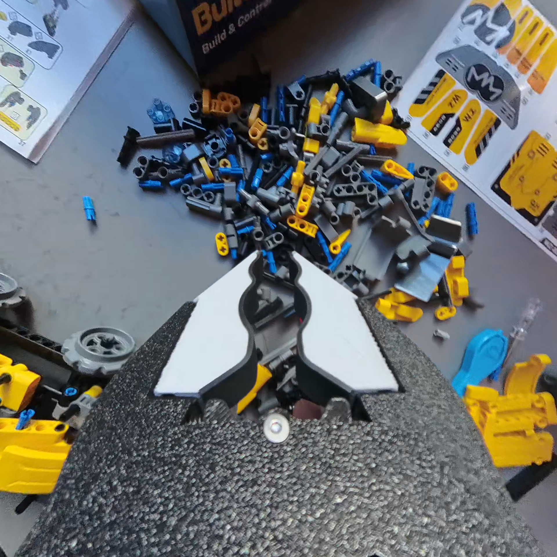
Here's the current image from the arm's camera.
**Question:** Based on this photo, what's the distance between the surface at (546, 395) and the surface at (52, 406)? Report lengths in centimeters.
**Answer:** 34.8 centimeters

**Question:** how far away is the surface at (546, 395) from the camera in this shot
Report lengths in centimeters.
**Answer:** 18.3 centimeters

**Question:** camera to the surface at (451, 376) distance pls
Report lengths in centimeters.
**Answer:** 19.0 centimeters

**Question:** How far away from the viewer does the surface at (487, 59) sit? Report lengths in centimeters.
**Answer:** 17.2 centimeters

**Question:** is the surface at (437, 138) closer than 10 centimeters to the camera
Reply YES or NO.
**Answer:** NO

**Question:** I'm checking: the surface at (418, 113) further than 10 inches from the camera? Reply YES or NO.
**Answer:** NO

